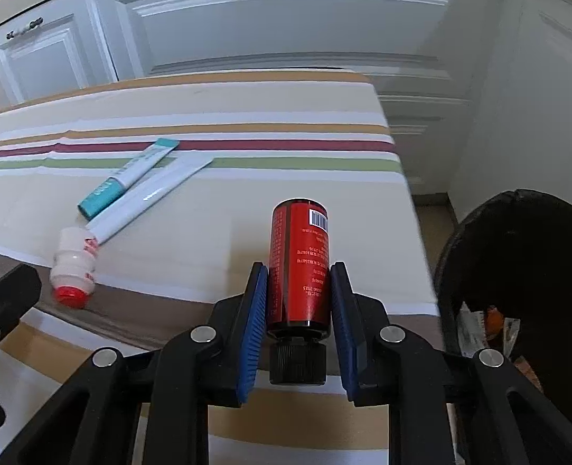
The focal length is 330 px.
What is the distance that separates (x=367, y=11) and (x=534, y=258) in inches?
19.20

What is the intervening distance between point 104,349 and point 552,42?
620mm

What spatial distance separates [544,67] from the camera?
354 millimetres

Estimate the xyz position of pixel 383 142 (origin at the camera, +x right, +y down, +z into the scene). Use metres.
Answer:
(0.068, -0.061, 0.213)

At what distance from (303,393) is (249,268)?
0.066m

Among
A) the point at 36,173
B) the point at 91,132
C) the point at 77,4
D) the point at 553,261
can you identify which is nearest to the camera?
the point at 36,173

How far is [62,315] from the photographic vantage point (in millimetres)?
144

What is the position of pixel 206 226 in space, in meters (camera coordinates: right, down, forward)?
(-0.044, -0.003, 0.177)

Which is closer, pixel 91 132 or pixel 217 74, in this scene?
pixel 91 132

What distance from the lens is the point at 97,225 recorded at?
167 mm

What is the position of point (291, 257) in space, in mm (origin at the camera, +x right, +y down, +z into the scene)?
(2, 9, 117)

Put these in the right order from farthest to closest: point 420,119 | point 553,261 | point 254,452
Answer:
point 420,119 > point 553,261 > point 254,452

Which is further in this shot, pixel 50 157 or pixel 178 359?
pixel 50 157

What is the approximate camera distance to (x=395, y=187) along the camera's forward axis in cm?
18.6

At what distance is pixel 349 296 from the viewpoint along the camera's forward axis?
0.328 feet

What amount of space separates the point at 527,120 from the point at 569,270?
0.320 meters

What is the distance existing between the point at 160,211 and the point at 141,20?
531 millimetres

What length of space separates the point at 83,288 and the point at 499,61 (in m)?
0.729

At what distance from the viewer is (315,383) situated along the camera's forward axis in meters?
0.106

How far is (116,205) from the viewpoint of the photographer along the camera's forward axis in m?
0.176

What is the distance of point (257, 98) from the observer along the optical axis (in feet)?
0.853

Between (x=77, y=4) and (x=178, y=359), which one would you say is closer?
(x=178, y=359)

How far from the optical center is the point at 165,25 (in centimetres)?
49.8
